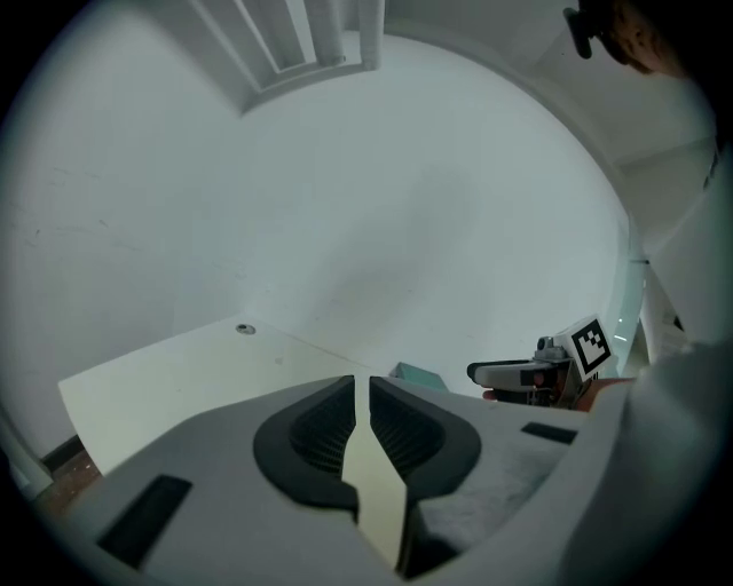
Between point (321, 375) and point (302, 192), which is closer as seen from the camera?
point (321, 375)

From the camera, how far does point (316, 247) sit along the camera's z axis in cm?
56.8

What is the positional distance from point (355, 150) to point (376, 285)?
503 mm

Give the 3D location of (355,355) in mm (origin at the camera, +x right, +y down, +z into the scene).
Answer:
(-41, 230, 610)

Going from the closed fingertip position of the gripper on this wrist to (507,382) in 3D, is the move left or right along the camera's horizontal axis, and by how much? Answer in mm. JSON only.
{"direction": "right", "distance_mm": 148}

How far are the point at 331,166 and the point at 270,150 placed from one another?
286 mm

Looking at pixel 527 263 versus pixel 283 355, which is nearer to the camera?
pixel 283 355

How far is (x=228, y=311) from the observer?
601mm

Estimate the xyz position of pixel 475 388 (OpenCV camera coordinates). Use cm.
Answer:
(47.1, 41.6, 62.0)

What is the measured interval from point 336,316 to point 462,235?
531 mm

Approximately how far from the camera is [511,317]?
0.58 meters

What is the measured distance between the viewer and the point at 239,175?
0.54m

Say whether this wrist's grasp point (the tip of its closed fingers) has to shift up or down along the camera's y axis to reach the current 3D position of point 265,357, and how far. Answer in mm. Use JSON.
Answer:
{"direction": "down", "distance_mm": 131}

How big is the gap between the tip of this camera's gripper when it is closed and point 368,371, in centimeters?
53.7

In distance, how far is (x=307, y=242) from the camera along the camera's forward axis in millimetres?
567

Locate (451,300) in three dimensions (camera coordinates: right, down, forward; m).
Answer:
(0.302, 0.028, 0.579)

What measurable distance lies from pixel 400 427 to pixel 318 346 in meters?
0.58

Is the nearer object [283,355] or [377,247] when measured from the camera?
[283,355]

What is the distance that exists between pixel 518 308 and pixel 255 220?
1.09 m

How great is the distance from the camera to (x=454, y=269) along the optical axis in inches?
22.30

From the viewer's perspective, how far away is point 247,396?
0.29 m

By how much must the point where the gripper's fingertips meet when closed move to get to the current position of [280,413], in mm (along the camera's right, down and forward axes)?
(-43, -5, -53)

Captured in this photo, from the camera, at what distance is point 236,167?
53.3 centimetres

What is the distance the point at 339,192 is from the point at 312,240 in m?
0.19

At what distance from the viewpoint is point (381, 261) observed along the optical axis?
56.9 centimetres
